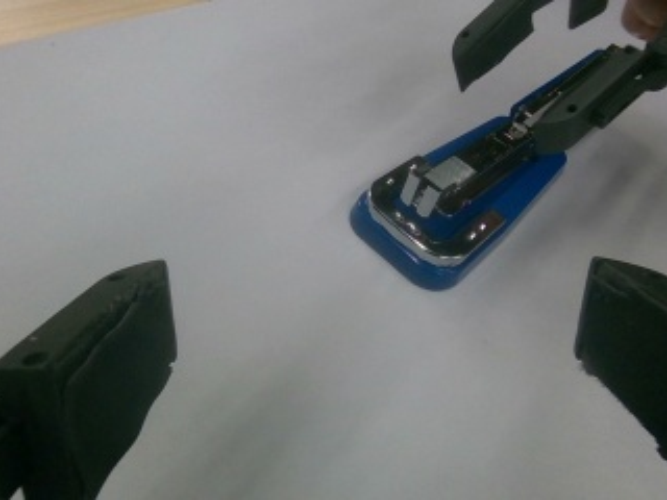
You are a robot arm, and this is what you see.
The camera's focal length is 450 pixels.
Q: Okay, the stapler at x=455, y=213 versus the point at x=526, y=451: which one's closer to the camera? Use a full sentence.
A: Looking at the stapler at x=455, y=213 and the point at x=526, y=451, the camera sits closer to the point at x=526, y=451.
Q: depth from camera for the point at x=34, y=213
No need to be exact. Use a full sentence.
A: From where the picture was taken, the point at x=34, y=213 is about 18 cm away.
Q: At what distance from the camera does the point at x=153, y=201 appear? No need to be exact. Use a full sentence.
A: Along the camera's viewing axis, the point at x=153, y=201 is 20 cm out.
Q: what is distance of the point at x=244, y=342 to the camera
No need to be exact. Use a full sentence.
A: The estimated depth of the point at x=244, y=342 from the camera is 16 cm.
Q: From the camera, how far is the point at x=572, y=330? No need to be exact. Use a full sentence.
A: In camera coordinates, the point at x=572, y=330 has a depth of 19 cm.
